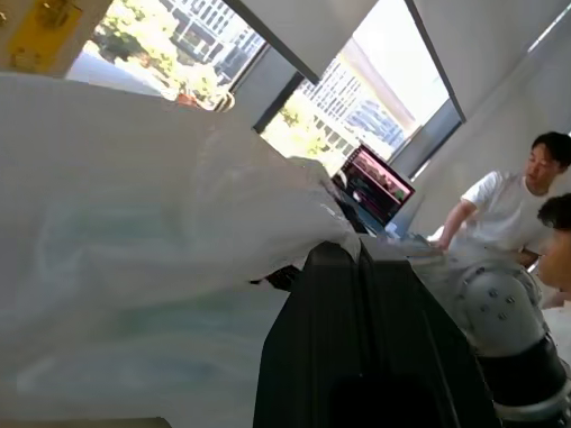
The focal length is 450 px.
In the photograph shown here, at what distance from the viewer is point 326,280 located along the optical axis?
79 millimetres

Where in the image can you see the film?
[114,209]

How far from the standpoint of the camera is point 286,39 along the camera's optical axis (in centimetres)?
129.0

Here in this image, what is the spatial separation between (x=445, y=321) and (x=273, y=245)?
0.045 meters

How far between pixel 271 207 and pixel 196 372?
0.148 ft

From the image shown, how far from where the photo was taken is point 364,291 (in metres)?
0.075

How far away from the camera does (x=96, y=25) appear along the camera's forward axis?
50.2 centimetres

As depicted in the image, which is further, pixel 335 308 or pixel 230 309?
pixel 230 309

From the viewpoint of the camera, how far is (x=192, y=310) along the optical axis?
0.113m

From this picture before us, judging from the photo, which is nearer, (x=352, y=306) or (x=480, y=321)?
(x=352, y=306)

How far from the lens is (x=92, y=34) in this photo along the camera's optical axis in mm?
506

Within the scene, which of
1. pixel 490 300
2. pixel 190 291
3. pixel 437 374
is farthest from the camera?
pixel 490 300

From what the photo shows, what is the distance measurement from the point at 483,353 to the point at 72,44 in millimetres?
502

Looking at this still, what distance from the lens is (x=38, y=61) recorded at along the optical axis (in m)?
0.477

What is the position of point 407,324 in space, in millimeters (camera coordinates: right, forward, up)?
(19, 68, -17)

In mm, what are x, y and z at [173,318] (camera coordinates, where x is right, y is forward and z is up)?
(-28, 111, -26)

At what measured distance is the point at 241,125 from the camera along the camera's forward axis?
13.1 centimetres

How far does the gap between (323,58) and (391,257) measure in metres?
1.459
